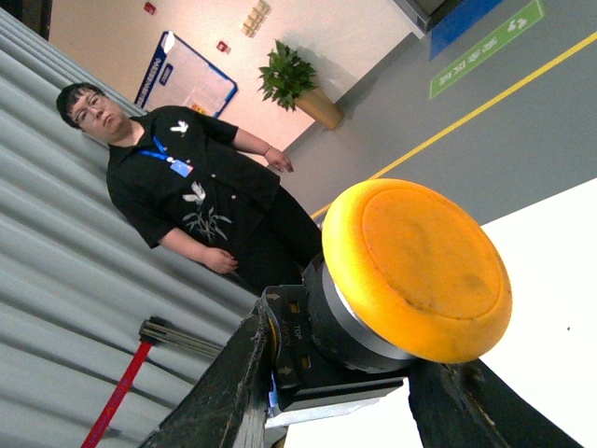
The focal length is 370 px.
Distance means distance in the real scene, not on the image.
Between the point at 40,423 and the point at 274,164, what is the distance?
1212mm

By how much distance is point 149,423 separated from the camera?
1.411 m

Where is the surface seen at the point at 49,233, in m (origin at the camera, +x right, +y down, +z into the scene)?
(-0.981, 0.021, 1.447)

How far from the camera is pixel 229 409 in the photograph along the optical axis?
0.062 meters

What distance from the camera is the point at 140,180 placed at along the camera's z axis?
48.31 inches

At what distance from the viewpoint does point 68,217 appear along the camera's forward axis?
4.809 feet

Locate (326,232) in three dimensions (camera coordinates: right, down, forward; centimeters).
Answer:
(0.5, 0.1, 7.4)

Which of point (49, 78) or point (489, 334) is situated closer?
point (489, 334)

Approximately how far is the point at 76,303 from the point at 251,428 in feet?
5.253

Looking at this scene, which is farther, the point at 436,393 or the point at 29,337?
the point at 29,337

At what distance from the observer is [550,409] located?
0.356 m

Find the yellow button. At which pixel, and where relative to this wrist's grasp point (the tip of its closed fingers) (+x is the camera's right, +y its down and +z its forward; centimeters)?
[415,271], offset (1.3, -1.5, -3.3)

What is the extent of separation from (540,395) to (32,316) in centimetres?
155.9

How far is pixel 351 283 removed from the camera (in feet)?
0.216

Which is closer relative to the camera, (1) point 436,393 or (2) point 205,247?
(1) point 436,393

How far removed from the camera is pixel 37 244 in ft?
4.573

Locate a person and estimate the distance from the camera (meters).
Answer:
(187, 196), 1.264 meters

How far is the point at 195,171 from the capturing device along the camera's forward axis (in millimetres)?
1275
